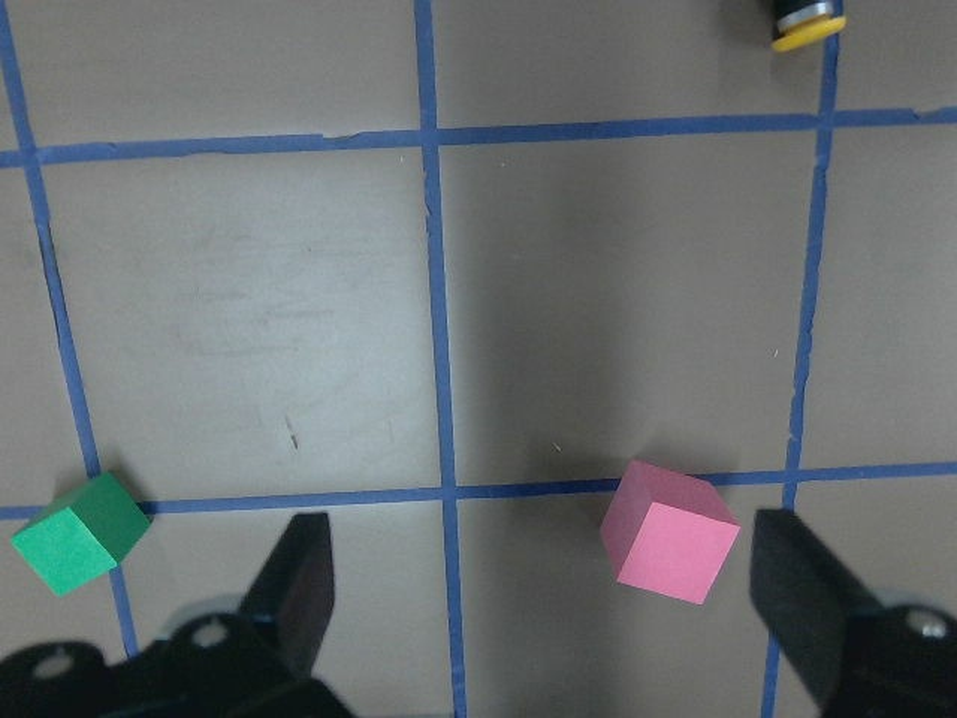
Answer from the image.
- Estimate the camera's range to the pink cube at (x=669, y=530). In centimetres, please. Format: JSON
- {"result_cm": 43.5}
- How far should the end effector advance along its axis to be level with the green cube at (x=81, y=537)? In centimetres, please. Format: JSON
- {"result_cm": 24.8}
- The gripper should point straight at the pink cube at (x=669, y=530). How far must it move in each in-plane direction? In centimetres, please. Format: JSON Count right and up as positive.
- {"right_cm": 9.4, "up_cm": -12.4}
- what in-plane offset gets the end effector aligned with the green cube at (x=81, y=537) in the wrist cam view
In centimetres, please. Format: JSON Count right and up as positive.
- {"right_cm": -27.2, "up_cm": -12.9}
